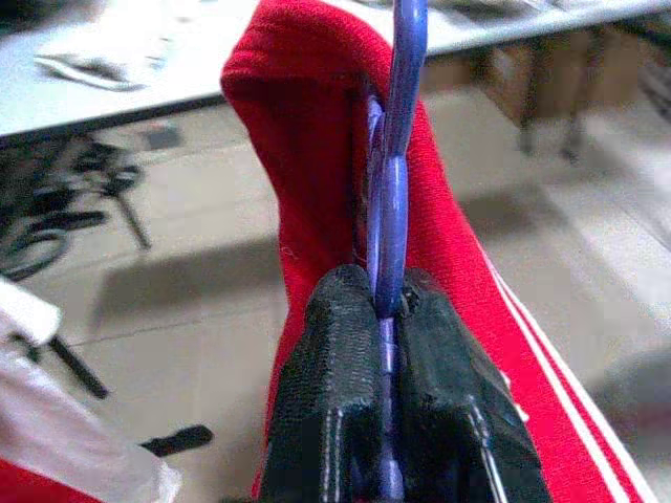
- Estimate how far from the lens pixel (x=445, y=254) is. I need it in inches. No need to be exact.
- 4 inches
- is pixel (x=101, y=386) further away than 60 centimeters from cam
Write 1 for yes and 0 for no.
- 1
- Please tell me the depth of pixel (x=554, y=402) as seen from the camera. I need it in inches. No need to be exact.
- 4 inches
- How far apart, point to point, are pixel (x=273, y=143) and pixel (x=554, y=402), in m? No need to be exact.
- 0.12 meters
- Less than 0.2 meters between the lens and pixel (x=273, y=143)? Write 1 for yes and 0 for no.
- 1
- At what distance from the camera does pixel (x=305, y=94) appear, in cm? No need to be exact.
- 13 centimeters
